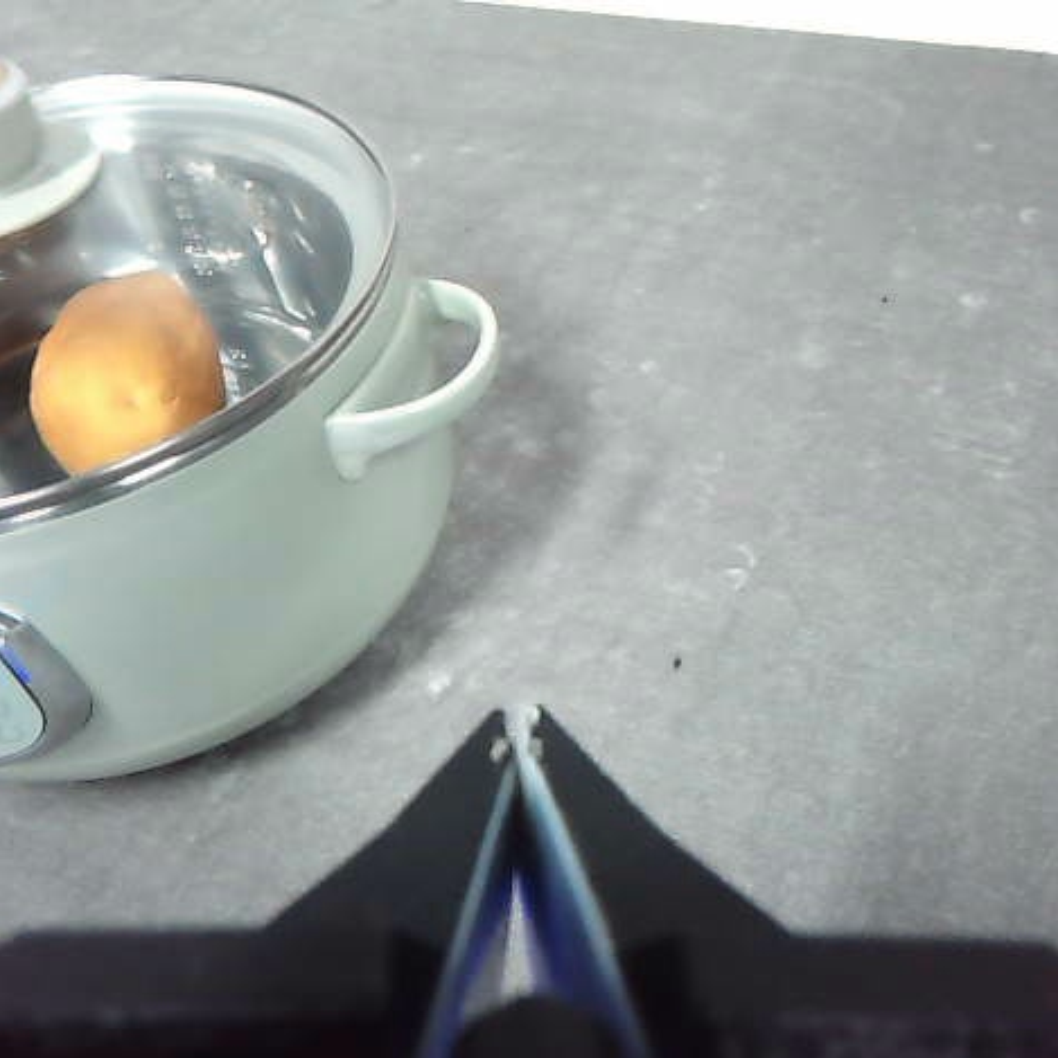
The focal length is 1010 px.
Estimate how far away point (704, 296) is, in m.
0.508
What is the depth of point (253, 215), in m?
0.388
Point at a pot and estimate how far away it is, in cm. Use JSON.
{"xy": [1, 614], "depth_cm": 26.3}
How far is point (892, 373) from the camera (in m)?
0.458
